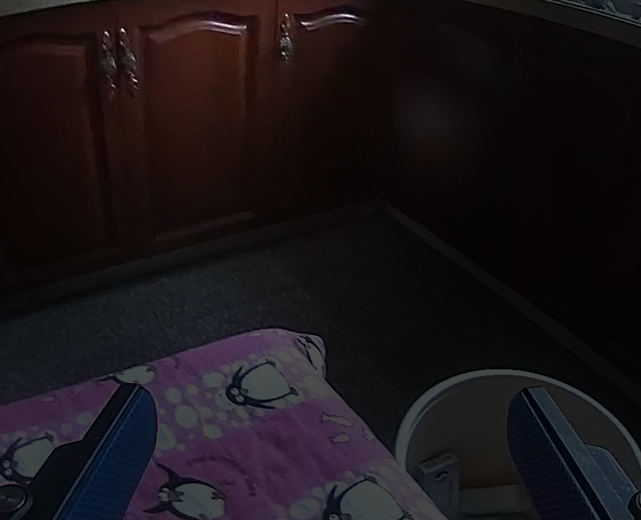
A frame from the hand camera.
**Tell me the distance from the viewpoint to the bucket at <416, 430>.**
0.51 m

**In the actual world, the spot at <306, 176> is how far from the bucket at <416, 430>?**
1.13 m

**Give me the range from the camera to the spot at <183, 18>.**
1.12 m

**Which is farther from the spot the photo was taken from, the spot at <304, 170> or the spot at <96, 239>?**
the spot at <304, 170>

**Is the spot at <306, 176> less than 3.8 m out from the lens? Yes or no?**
yes

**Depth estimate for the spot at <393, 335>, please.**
1.30 m

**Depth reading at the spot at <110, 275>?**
1.36 m

